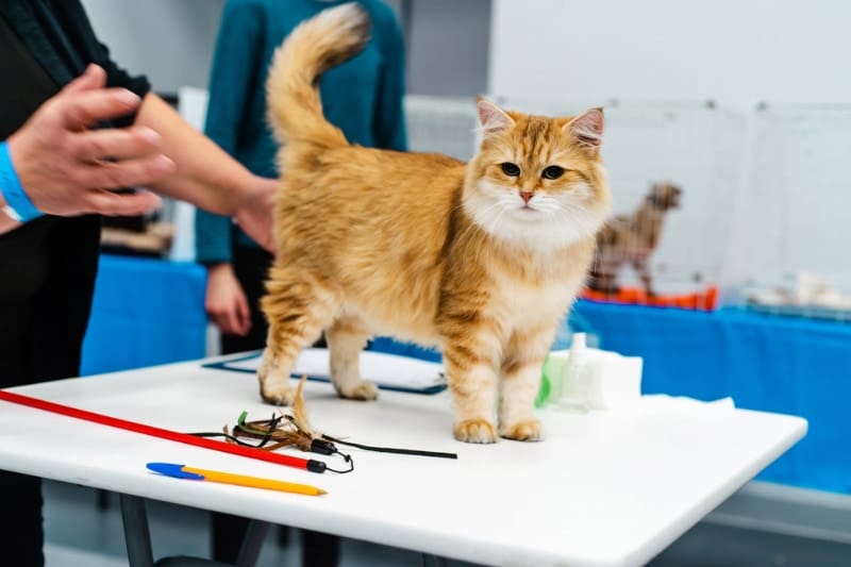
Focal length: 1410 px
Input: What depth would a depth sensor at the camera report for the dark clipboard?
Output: Approx. 5 feet.
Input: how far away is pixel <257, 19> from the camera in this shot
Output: Approx. 6 feet.
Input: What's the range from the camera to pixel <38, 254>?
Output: Approx. 5 feet.
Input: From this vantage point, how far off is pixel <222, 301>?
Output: Approx. 6 feet.
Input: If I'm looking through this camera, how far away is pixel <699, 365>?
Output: Approx. 8 feet.
